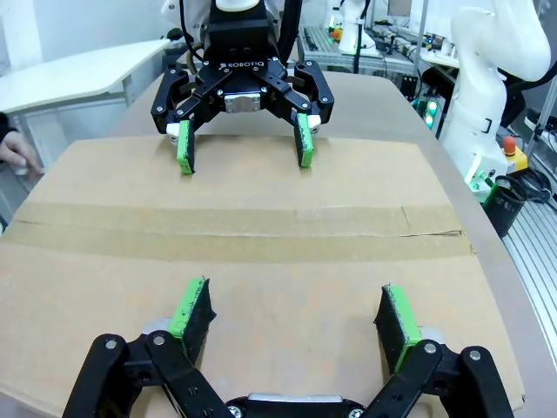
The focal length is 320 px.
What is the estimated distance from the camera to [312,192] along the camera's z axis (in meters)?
0.220

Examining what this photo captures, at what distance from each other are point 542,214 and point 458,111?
1.134ft

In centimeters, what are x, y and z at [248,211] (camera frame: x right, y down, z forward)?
(-2.0, -0.2, 20.6)

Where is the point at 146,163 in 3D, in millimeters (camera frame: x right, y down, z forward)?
(-107, -41, 238)

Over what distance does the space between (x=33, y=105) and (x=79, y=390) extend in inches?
39.74

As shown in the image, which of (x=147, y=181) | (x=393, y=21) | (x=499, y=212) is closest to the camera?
(x=147, y=181)

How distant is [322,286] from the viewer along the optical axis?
0.513ft

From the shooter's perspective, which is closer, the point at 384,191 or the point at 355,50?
the point at 384,191

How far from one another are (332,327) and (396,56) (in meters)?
1.655

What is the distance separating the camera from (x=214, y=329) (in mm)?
137

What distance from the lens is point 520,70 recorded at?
39.6 centimetres

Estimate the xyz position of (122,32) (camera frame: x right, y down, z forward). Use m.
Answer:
(-1.184, -1.369, 1.908)

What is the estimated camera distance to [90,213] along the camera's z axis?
190mm

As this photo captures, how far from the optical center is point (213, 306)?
0.146 metres

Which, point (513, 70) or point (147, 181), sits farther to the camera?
point (513, 70)

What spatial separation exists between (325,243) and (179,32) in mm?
2803

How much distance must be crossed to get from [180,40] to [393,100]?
2363 mm

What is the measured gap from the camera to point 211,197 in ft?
0.705

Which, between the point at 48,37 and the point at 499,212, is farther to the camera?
the point at 48,37

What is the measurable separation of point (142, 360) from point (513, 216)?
0.646 meters

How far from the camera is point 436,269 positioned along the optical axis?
0.162m

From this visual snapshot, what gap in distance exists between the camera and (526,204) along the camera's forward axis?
23.90 inches

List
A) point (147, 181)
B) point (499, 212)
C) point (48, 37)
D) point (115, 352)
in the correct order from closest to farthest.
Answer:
point (115, 352) → point (147, 181) → point (499, 212) → point (48, 37)
